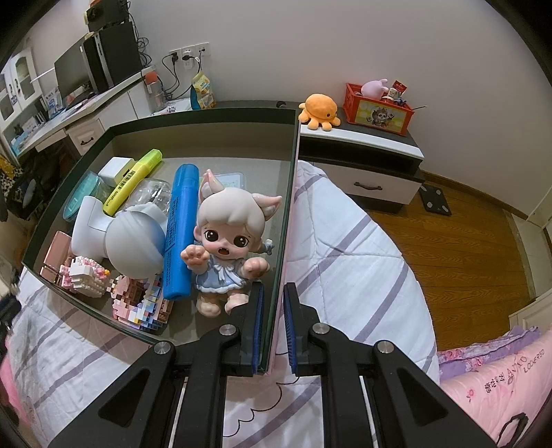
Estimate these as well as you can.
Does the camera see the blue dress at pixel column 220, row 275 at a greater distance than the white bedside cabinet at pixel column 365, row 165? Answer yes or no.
no

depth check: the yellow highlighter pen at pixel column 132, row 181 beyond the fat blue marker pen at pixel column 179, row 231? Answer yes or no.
yes

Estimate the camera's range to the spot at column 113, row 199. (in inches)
7.6

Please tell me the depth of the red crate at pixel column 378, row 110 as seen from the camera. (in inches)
30.4

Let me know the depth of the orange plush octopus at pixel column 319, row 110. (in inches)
30.4

